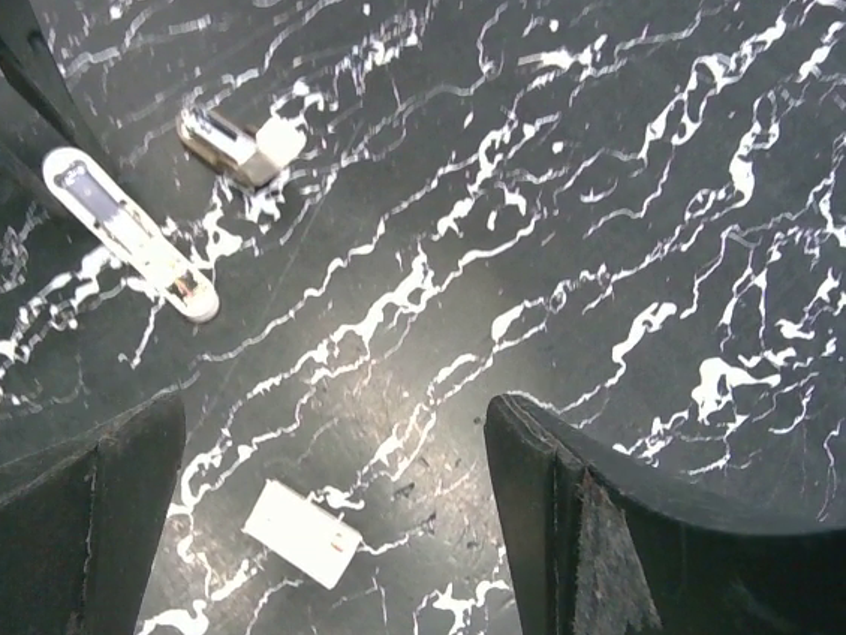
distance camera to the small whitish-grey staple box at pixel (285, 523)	29.9 centimeters.
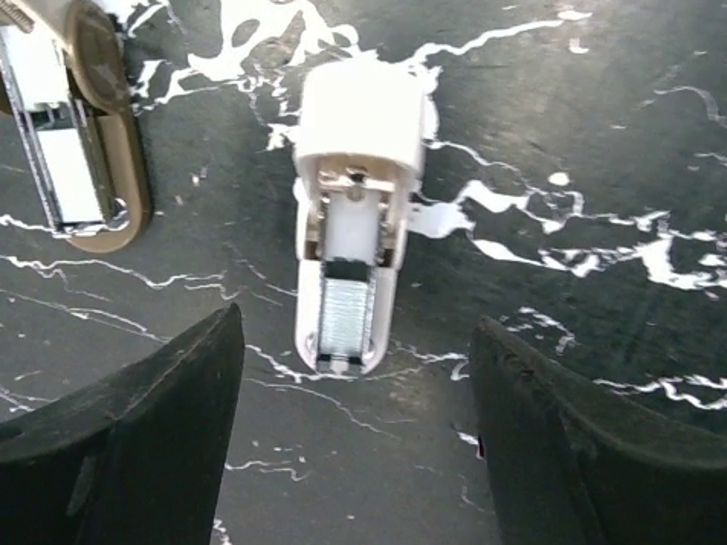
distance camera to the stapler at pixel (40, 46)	13.9 centimeters.
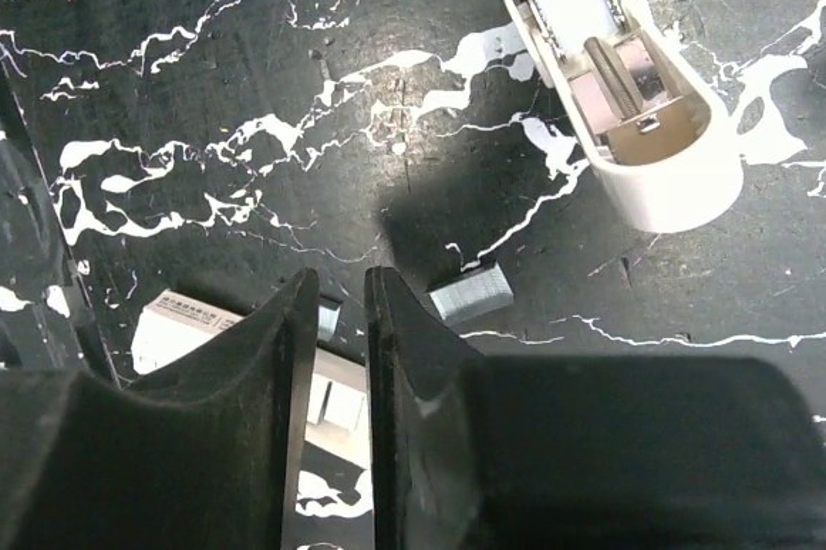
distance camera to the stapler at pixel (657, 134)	9.2 centimeters.
